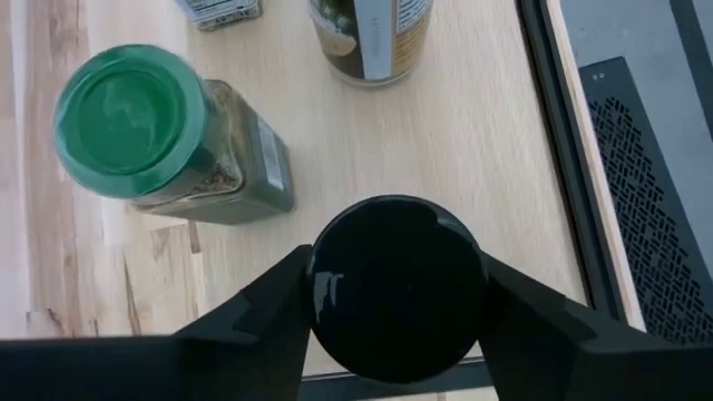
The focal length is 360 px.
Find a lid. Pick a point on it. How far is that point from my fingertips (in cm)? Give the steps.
Where the fingertips would meet: at (392, 264), depth ≈ 10.9 cm
Lid: at (132, 113), depth ≈ 9.9 cm
Forward = object depth − fingertip depth = 9.9 − 10.9 = -1.0 cm
Right of the fingertips ≈ -7.3 cm
Down from the fingertips ≈ -4.3 cm
Straight-line distance = √(forward² + right² + down²) = √((-1.0)² + (-7.3)² + (-4.3)²) = 8.5 cm
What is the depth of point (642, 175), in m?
0.604
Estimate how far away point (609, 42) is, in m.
1.223
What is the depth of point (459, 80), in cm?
20.4
